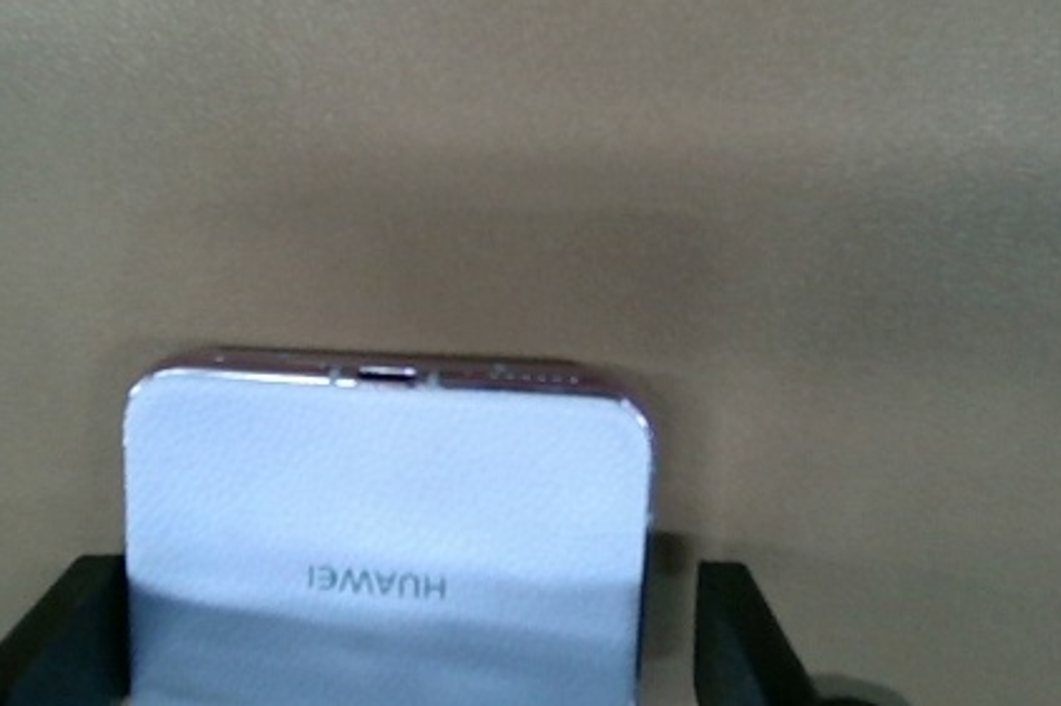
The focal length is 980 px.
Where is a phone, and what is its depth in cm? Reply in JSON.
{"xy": [383, 553], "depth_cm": 13.8}
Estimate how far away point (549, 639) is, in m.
0.14
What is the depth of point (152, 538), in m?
0.14
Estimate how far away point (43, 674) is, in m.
0.12
